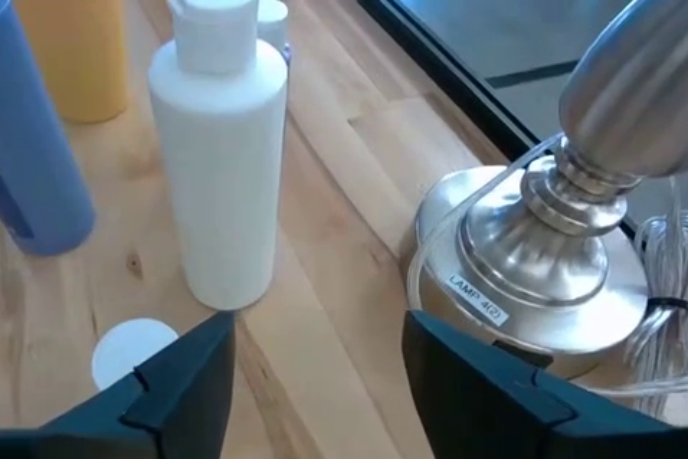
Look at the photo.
Straight-line from the fingertips, is the white bottle @ (x=219, y=158) further than 140 mm away? No
So if the white bottle @ (x=219, y=158) were to go to where the small white-capped bottle @ (x=274, y=26) is, what's that move in the camera's left/right, up/down and forward/back? 17 mm right, 92 mm up and 90 mm forward
